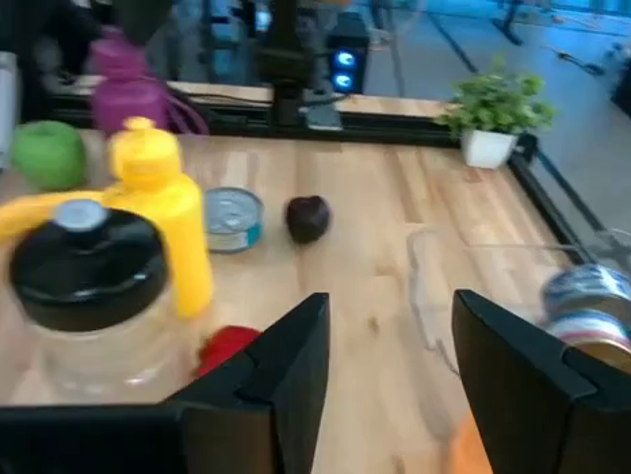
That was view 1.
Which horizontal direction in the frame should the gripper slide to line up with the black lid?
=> Left.
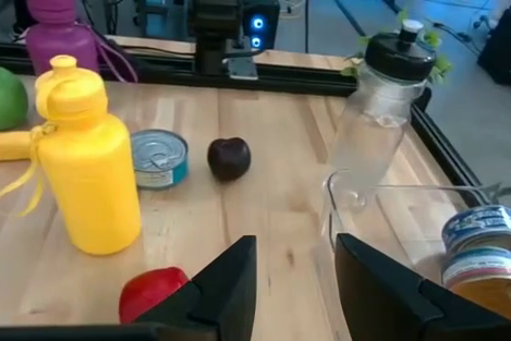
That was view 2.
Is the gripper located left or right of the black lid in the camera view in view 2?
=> Left.
